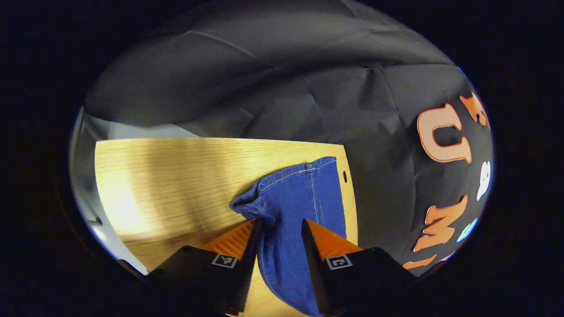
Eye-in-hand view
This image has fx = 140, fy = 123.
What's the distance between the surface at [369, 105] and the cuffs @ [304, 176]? 0.563 meters
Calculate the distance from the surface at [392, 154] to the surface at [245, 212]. 0.664 meters
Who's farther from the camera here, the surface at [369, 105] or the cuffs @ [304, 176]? The surface at [369, 105]
